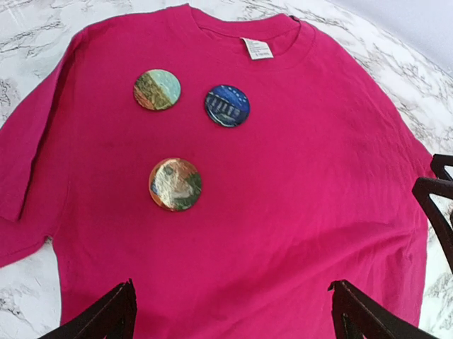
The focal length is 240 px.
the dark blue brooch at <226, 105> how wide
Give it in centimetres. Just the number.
4.2
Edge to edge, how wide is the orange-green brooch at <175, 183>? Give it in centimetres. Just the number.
4.3
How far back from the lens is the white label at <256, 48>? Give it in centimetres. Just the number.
23.4
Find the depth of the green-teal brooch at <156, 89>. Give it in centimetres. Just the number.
20.2
